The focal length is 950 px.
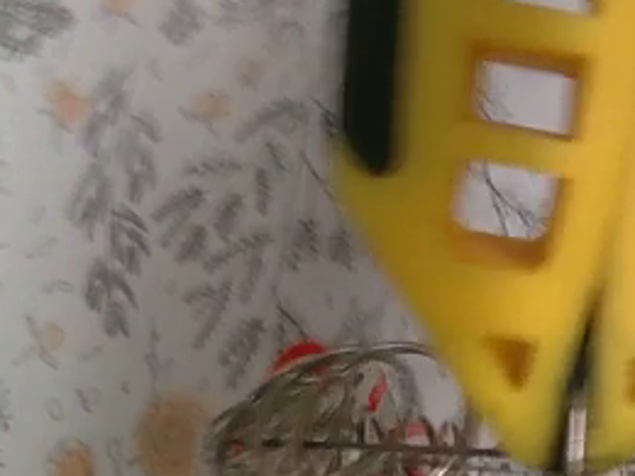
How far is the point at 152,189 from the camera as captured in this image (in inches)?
14.29

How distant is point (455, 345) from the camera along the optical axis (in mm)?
87

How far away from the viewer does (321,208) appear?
332mm

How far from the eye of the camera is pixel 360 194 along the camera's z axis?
8.3 centimetres

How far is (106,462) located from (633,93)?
29.5 centimetres

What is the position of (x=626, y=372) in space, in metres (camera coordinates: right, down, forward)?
(0.028, 0.012, 0.084)

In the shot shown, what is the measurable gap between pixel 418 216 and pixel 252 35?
29.3 cm

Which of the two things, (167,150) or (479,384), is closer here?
(479,384)

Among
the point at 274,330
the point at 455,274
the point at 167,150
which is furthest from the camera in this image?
the point at 167,150

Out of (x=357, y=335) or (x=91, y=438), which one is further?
(x=91, y=438)

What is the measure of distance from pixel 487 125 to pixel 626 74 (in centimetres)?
1.2

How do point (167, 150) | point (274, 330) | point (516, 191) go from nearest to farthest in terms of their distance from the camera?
point (516, 191)
point (274, 330)
point (167, 150)

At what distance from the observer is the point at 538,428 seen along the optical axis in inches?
3.49

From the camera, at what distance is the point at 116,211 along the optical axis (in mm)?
367

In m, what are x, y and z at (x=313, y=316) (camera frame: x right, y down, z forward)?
(0.000, 0.026, 0.323)

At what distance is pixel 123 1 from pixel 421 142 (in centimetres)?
33.6

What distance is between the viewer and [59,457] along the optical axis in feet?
1.14

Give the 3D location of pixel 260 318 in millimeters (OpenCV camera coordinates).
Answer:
(-18, 27, 331)

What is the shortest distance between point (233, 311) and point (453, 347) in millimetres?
252

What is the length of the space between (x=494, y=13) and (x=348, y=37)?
0.01 meters

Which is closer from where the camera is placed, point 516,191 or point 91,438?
point 516,191

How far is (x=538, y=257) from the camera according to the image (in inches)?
3.31

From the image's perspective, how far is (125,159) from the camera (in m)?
0.37
